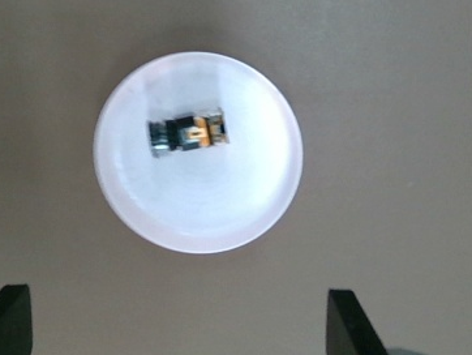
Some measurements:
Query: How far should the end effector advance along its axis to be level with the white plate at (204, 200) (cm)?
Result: 30.4 cm
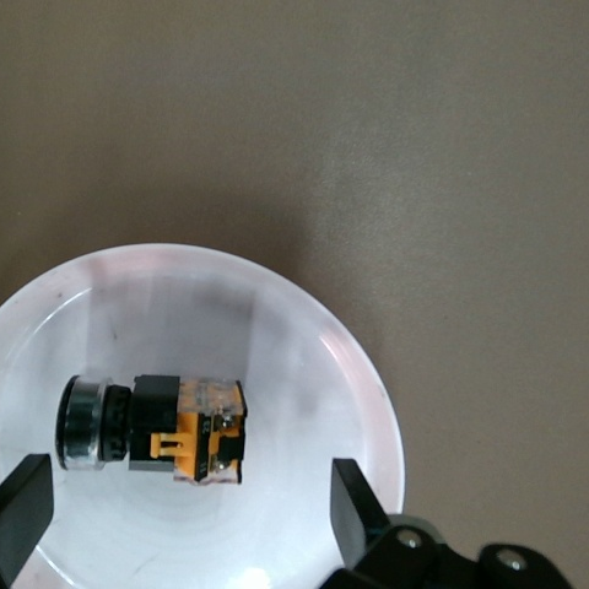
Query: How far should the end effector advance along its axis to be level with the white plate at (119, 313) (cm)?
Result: 3.6 cm
